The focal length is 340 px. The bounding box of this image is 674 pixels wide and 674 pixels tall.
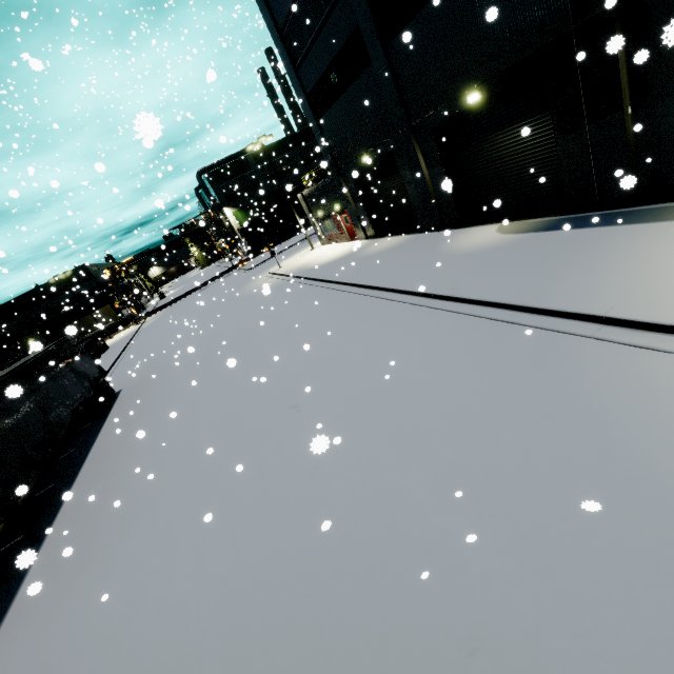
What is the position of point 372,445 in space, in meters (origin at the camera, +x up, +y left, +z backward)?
(-2.11, -0.68, -6.54)

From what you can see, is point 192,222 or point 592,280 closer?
point 592,280

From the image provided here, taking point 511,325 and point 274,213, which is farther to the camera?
point 274,213

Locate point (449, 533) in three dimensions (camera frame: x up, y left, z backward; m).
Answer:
(-2.62, -1.49, -4.49)

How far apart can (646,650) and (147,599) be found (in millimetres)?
6850

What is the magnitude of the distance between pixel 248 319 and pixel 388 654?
18.4m

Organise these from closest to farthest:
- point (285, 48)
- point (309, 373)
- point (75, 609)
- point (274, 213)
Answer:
1. point (75, 609)
2. point (309, 373)
3. point (285, 48)
4. point (274, 213)

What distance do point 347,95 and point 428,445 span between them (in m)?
18.5

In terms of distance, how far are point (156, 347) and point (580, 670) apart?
29045mm

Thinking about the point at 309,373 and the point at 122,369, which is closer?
the point at 309,373

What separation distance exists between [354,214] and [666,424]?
2142cm

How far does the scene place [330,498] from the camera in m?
5.89

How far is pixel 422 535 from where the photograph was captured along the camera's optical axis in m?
4.62

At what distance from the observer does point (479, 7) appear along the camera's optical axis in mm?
10227

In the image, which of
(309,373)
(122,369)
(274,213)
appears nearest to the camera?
(309,373)

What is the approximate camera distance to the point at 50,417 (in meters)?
12.5

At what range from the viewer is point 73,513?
9641mm

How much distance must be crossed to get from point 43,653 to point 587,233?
1522 centimetres

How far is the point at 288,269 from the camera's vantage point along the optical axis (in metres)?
28.7

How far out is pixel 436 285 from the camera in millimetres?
11156

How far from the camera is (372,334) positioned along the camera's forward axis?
10836 mm

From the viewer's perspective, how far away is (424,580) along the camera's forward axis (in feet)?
13.6

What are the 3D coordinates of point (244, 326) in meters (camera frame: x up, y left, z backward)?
(0.57, 5.28, -19.31)
